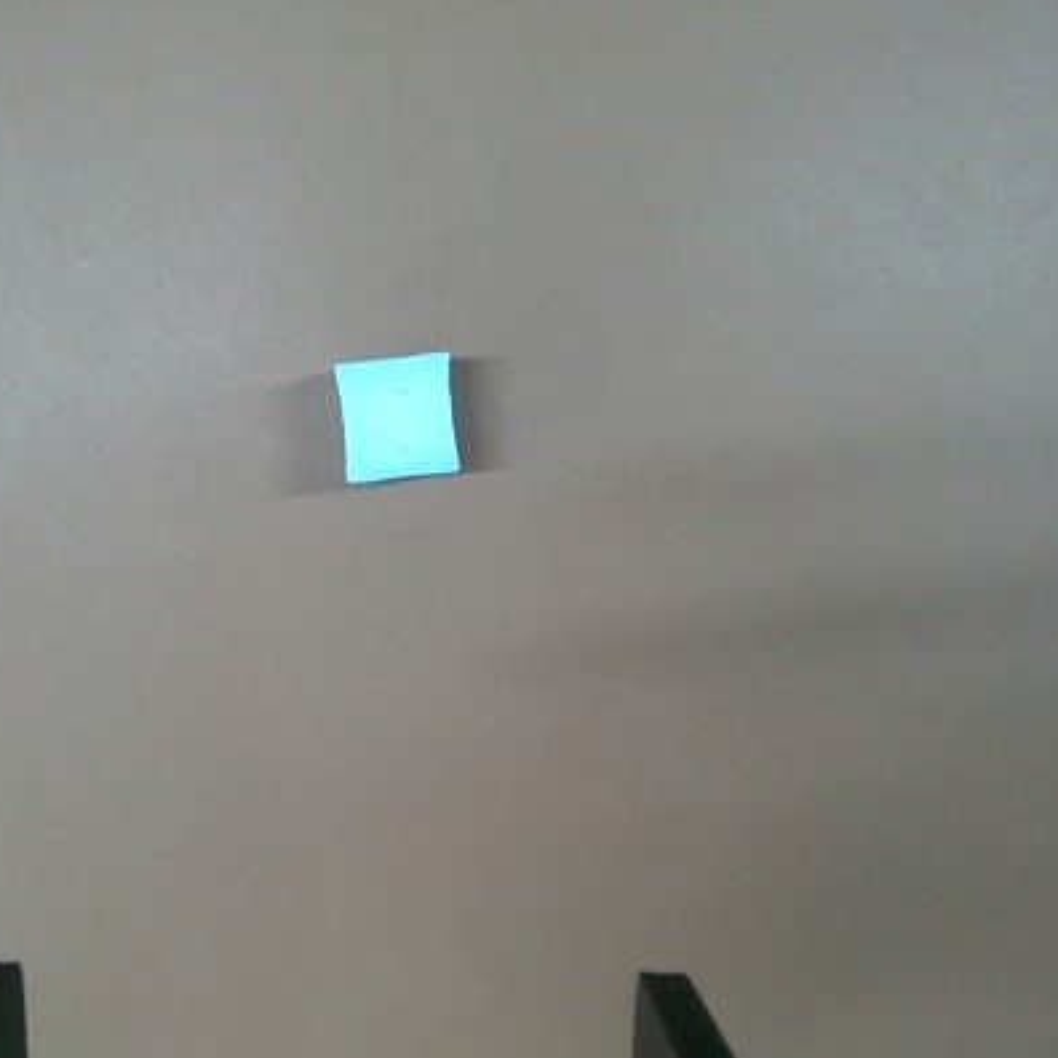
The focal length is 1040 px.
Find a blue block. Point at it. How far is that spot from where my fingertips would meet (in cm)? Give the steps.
Where the fingertips would meet: at (330, 1033), depth ≈ 16.4 cm
Blue block: at (396, 402), depth ≈ 53.7 cm
Ahead = object depth - fingertip depth = 53.7 - 16.4 = 37.3 cm
Right of the fingertips ≈ 1.1 cm
Down from the fingertips ≈ -18.7 cm
Total distance = √(ahead² + right² + down²) = √(37.3² + 1.1² + (-18.7)²) = 41.7 cm
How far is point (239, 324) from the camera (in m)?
0.582
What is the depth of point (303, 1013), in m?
0.680
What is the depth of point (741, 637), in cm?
61.6
